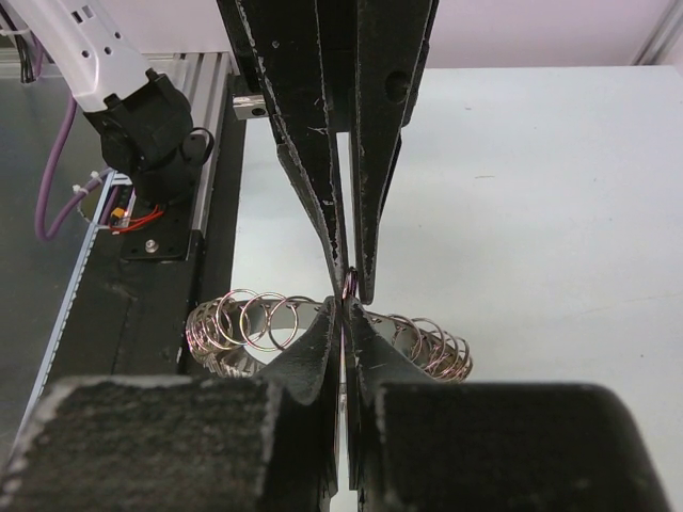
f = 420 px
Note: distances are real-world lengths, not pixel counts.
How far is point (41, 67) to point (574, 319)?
78.9 centimeters

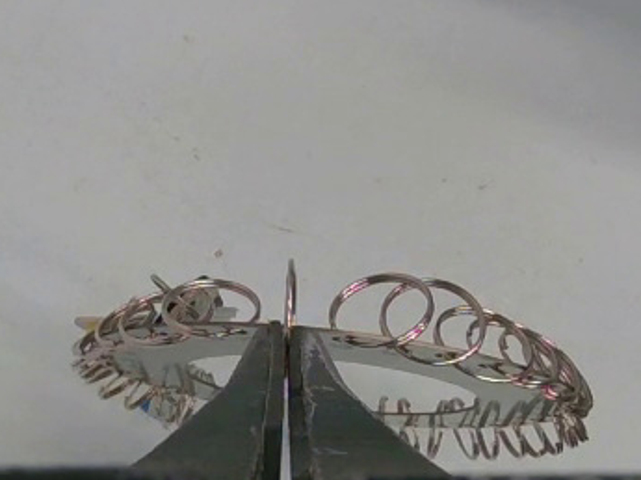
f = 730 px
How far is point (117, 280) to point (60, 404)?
6.8 centimeters

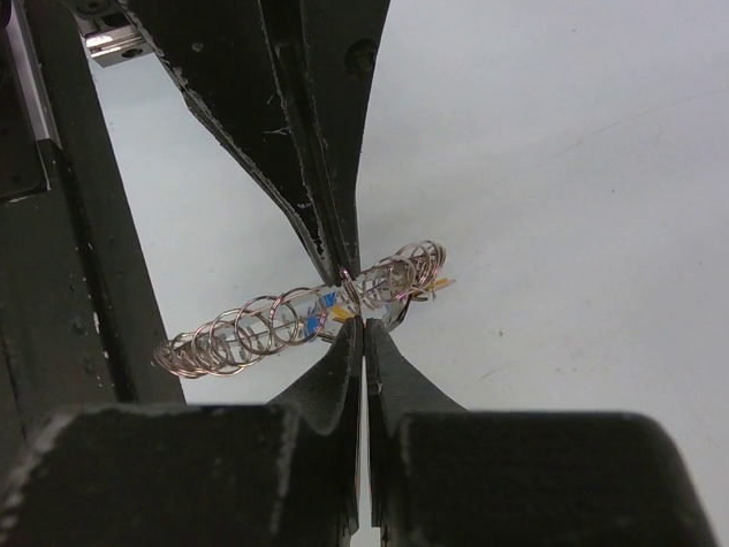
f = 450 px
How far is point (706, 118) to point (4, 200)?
64.3 centimeters

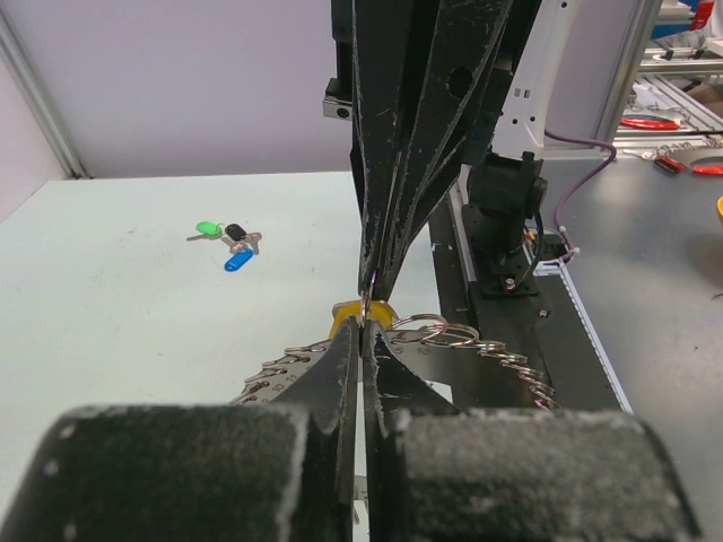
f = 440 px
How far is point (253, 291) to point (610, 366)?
42.6 centimeters

